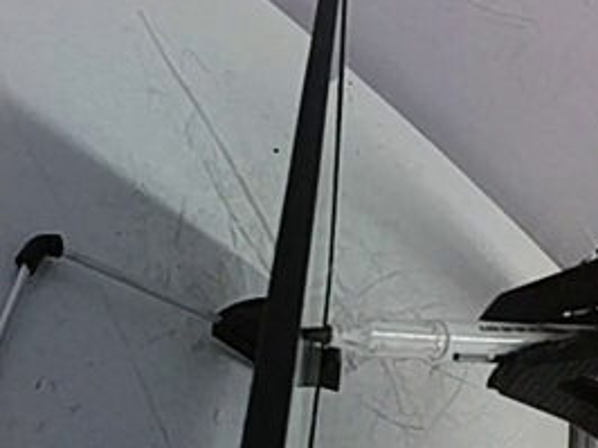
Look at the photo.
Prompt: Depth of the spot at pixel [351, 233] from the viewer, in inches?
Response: It's roughly 20.8 inches from the lens.

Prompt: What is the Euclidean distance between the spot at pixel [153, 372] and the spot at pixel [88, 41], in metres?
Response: Just about 0.242 metres.

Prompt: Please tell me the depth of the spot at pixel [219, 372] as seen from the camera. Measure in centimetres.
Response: It's roughly 37.0 centimetres from the lens.

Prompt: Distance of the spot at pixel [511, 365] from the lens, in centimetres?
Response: It's roughly 17.8 centimetres from the lens.

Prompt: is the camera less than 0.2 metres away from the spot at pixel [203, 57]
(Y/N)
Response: N.

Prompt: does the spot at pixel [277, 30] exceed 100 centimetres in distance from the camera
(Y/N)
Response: N.

